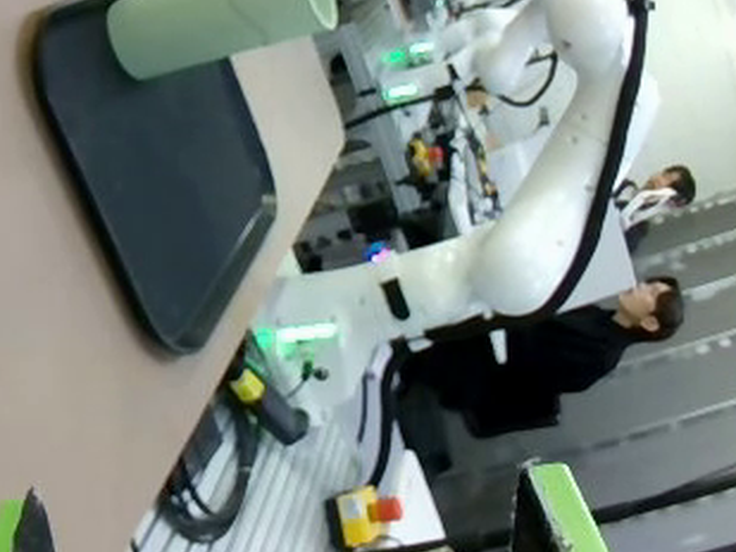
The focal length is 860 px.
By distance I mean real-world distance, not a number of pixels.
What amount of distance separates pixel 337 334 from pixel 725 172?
4788 millimetres

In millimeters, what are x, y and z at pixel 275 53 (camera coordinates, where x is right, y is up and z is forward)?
(-109, 268, 1021)

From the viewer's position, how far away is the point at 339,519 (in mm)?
1241

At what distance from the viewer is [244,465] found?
0.998 metres

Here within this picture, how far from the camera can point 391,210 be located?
9.039 ft

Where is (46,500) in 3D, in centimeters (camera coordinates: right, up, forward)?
(-16.8, -12.4, 43.2)

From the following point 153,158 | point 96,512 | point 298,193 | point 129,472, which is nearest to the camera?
point 96,512

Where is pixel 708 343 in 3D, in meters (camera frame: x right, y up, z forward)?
(1.915, -0.404, 4.628)

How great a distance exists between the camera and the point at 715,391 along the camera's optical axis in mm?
4328

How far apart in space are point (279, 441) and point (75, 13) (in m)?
0.641

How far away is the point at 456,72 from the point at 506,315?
1759 millimetres

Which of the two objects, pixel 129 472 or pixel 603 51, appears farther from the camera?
pixel 603 51

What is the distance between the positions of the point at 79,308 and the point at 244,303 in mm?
253

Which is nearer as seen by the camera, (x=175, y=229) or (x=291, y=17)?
(x=291, y=17)

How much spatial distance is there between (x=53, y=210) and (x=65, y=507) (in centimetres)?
18.0

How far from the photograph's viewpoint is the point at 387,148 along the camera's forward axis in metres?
2.551

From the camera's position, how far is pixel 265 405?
1.017 metres

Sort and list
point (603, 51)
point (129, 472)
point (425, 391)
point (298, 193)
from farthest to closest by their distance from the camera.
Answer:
point (425, 391), point (603, 51), point (298, 193), point (129, 472)

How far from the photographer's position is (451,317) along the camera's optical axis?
1.153 metres

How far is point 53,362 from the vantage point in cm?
47.0

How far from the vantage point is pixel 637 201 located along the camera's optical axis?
339.2 cm

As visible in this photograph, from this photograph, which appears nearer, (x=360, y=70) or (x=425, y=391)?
(x=360, y=70)

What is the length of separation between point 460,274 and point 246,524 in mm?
415
